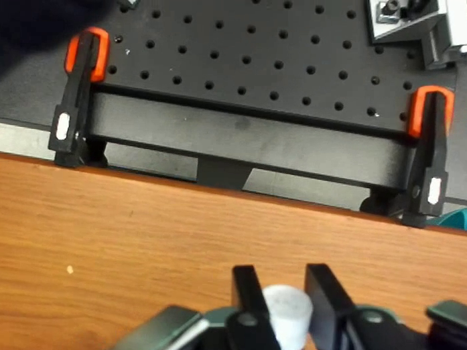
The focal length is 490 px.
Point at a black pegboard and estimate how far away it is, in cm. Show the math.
Position in the image: (275, 59)
Opposite edges: (110, 36), (455, 76)
Size in pixels = sqrt((455 - 110)^2 + (76 - 36)^2) = 347 px
Real size: about 27.1 cm
Depth = focal length * real size / size in pixels = 490 * 27.1 / 347 = 38.3 cm
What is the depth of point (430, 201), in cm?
34.1
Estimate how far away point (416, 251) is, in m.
0.364
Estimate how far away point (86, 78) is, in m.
0.365
